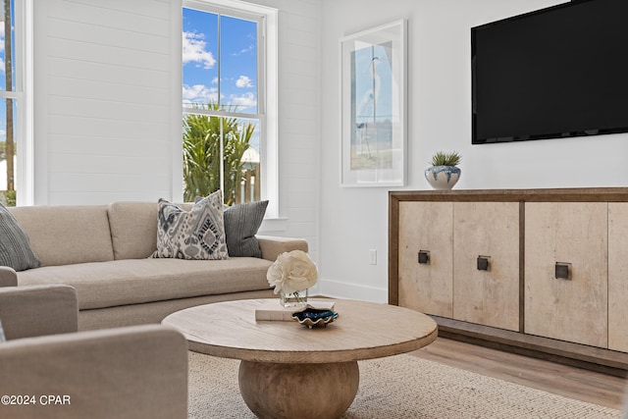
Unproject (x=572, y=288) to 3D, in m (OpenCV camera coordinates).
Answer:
(1.29, 0.40, 3.02)

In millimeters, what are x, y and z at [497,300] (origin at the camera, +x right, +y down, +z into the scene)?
(1018, 508, 3357)

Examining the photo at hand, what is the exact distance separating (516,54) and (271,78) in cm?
216

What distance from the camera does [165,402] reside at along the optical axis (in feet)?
3.88

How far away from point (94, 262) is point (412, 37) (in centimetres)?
275

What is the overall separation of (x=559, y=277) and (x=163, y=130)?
289 centimetres

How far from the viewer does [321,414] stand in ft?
6.79

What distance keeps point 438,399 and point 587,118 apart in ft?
6.14

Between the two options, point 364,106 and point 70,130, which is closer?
point 70,130

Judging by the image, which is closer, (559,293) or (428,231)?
(559,293)

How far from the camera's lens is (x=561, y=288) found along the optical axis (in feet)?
10.1

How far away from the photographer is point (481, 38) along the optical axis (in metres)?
3.94

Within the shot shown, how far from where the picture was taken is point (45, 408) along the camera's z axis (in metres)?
1.10

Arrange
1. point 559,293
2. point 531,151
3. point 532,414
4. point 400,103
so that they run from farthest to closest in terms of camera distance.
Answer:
1. point 400,103
2. point 531,151
3. point 559,293
4. point 532,414

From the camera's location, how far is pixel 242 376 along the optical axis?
7.16ft

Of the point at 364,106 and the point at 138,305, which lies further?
the point at 364,106

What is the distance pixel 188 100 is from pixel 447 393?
3.13 m

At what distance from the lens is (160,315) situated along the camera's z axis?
10.5 ft

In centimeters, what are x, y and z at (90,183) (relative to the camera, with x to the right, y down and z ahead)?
(-152, -17, 412)

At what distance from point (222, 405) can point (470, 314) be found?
1.66 meters

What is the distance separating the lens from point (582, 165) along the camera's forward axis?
3475mm

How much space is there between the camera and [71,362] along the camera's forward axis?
3.59ft

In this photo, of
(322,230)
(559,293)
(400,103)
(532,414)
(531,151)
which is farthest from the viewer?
(322,230)
